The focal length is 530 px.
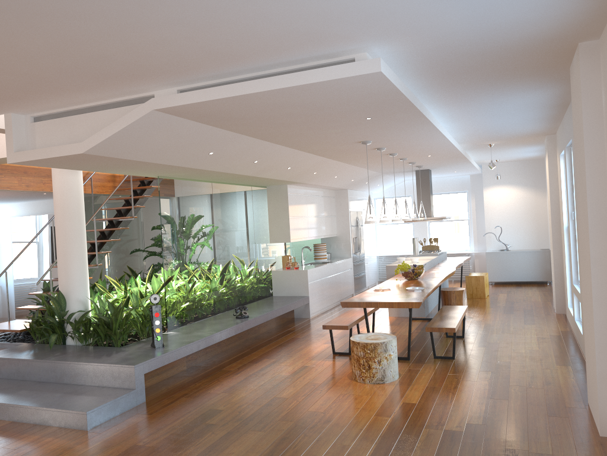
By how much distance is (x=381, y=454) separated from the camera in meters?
3.54

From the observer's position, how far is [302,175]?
819cm

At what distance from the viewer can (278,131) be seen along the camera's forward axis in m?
5.31

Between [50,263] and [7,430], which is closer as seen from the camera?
[7,430]

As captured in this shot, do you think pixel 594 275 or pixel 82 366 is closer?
pixel 594 275

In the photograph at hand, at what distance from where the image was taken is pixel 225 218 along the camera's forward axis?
7785mm

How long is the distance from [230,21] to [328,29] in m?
0.59

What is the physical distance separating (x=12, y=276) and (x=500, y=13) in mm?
10608

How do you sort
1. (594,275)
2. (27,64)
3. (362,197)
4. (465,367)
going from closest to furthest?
(27,64) → (594,275) → (465,367) → (362,197)

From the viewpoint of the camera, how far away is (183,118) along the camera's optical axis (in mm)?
4434

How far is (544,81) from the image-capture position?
4.63m

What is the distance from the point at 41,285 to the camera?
33.9 ft

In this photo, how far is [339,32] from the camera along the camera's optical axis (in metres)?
3.15

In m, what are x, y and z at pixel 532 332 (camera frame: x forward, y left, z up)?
(6.83, -2.97, -1.36)

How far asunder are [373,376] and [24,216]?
847 centimetres

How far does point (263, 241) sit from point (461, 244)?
6.05m

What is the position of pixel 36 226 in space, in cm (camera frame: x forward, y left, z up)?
(1038, 528, 3)

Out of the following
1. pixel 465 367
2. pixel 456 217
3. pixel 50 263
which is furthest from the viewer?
pixel 456 217

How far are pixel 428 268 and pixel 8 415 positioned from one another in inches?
251

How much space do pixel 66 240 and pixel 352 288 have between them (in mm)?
6422

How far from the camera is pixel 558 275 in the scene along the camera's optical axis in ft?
26.1

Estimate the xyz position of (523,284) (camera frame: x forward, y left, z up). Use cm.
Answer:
(1138, -477, -123)

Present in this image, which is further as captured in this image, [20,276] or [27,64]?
[20,276]
